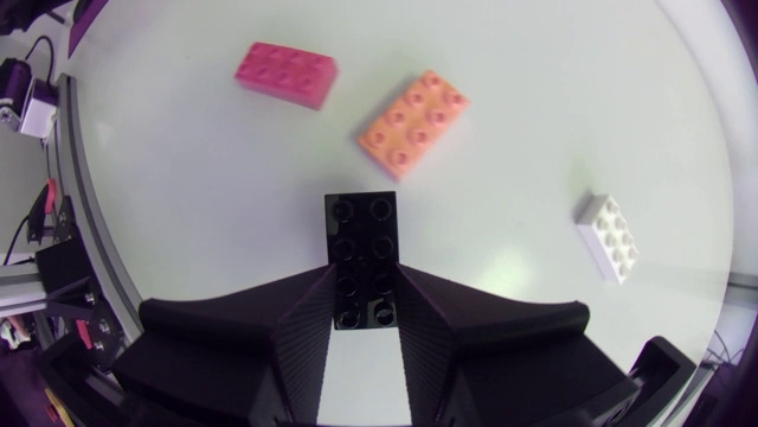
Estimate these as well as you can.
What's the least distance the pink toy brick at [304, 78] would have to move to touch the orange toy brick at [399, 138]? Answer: 34 mm
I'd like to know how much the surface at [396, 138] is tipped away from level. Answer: 3°
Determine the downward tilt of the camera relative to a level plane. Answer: 89°
